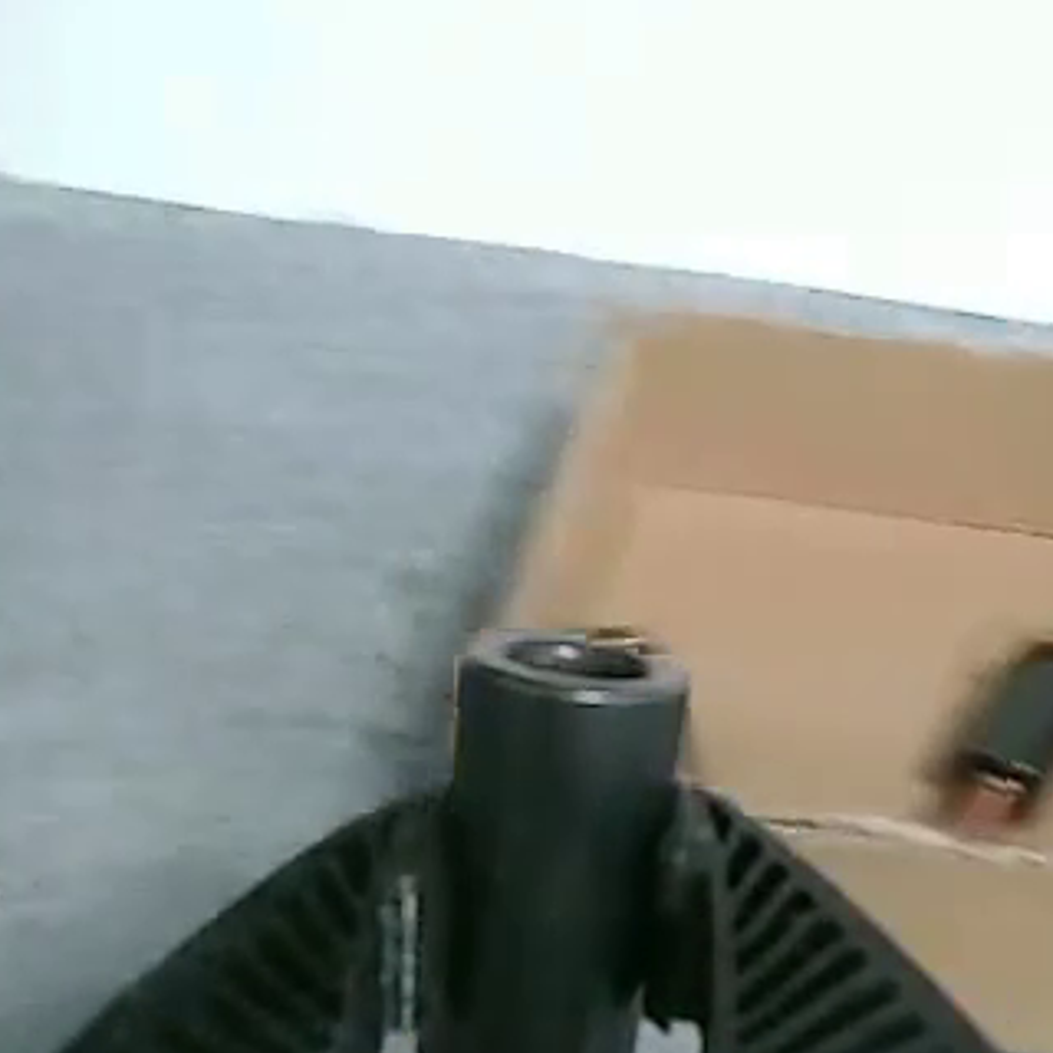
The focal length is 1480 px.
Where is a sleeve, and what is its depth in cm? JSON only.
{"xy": [557, 784], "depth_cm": 11.7}
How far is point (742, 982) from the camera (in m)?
0.100
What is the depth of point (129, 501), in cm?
36.5
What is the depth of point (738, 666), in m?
0.339
